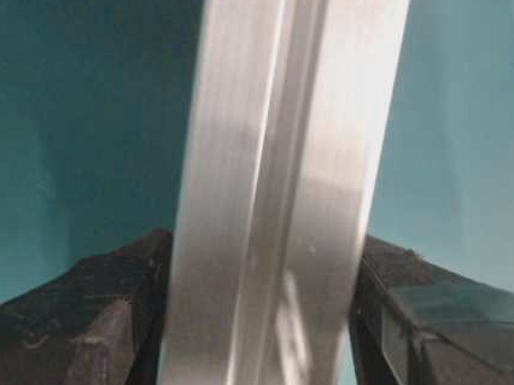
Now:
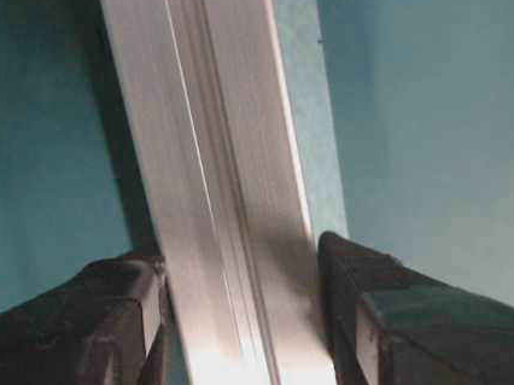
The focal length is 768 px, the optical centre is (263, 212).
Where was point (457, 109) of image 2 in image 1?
out of view
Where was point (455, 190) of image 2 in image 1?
out of view
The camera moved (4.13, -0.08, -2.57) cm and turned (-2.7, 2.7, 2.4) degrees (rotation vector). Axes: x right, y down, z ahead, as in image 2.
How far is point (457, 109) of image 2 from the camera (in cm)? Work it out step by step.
In image 1: out of view, so can't triangulate
Depth ≈ 19.7 cm
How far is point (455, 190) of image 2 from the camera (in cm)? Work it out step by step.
In image 1: out of view, so can't triangulate
Depth ≈ 20.3 cm
